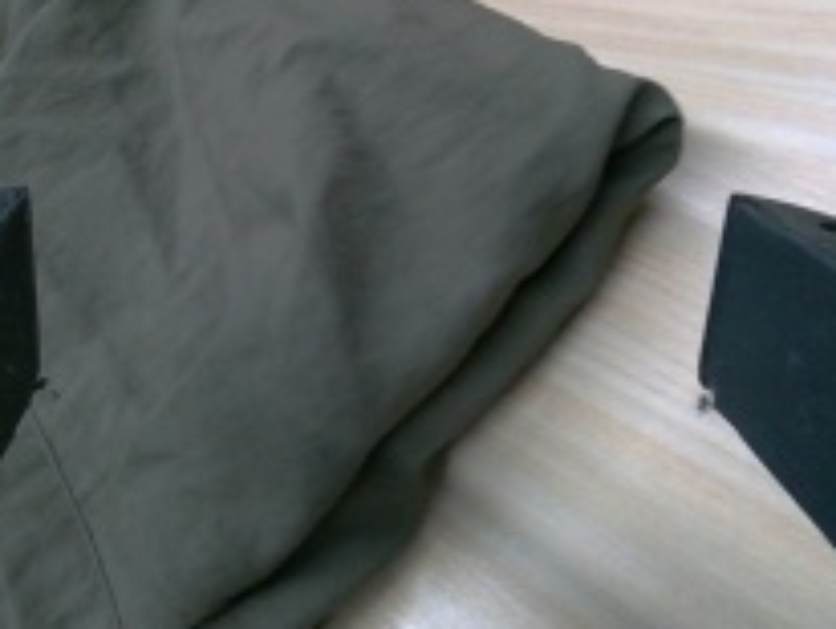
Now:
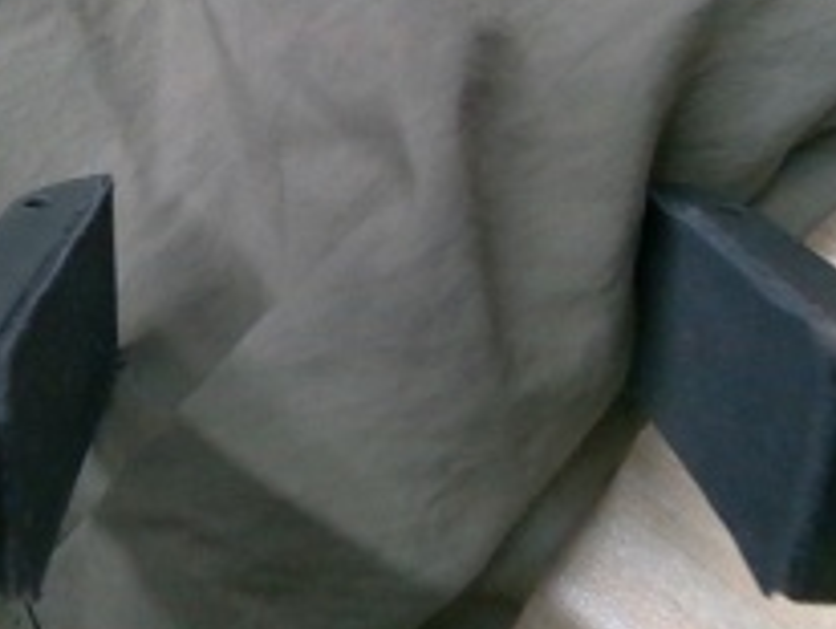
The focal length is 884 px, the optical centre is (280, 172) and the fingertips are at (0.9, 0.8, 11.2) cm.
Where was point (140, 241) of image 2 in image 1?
[162, 302]
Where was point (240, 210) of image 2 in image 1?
[228, 275]
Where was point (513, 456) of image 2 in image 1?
[368, 405]
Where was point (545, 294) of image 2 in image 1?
[393, 303]
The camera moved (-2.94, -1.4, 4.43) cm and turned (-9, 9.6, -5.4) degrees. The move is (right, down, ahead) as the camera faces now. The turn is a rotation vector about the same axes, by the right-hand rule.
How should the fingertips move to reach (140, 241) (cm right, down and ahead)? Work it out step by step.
In image 1: (162, 302)
Lens distortion: small
With the camera's turn undone = (162, 302) rotated by (9, -9.6, 5.4) degrees = (3, 145)
Disparity in x = 3 − 140 = -137 px
Pixels from centre = 3 − 280 = -277 px
Depth = (focal length × move right − pixels from centre × move ahead) / disparity = (884 × (-2.94) − (-277) × 4.43) / (-137) = (-2598.96 − (-1227.11)) / (-137) = -1371.85 / (-137) = 10.0 cm
Right of the camera = (x − centre x) × depth / focal length = (140 − 280) × 10.0 / 884 = -1.6 cm
Down from the camera = (y − centre y) × depth / focal length = (241 − 172) × 10.0 / 884 = 0.8 cm
From the fingertips = (right, down, depth) − fingertips = (-1.6, 0.8, 10.0) − (0.9, 0.8, 11.2) = (-2.5, 0.0, -1.2) cm
Between the fingers? maybe
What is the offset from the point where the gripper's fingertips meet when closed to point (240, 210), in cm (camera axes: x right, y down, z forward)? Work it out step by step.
In image 1: (228, 275)
Lens distortion: small
With the camera's turn undone = (228, 275) rotated by (9, -9.6, 5.4) degrees = (74, 124)
Disparity in x = 74 − 240 = -166 px
Pixels from centre = 74 − 280 = -206 px
Depth = (focal length × move right − pixels from centre × move ahead) / disparity = (884 × (-2.94) − (-206) × 4.43) / (-166) = (-2598.96 − (-912.58)) / (-166) = -1686.38 / (-166) = 10.2 cm
Right of the camera = (x − centre x) × depth / focal length = (240 − 280) × 10.2 / 884 = -0.5 cm
Down from the camera = (y − centre y) × depth / focal length = (210 − 172) × 10.2 / 884 = 0.4 cm
From the fingertips = (right, down, depth) − fingertips = (-0.5, 0.4, 10.2) − (0.9, 0.8, 11.2) = (-1.4, -0.4, -1.0) cm
Between the fingers? yes
